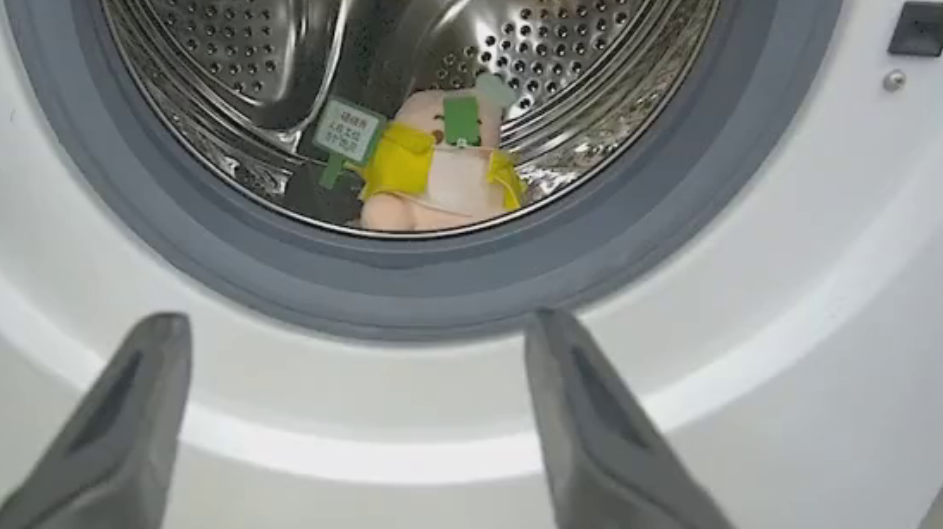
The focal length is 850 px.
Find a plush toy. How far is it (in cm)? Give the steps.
Position in the image: (440, 176)
Edge pixels: (357, 165), (497, 148)
Span in the image = √((497 - 357)² + (165 - 148)²) = 141 px
Actual span ≈ 9.2 cm
Distance from the camera = focal length · actual span / span in the image = 850 · 9.2 / 141 = 55.5 cm
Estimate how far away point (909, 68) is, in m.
0.35
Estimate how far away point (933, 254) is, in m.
0.38
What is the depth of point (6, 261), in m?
0.41
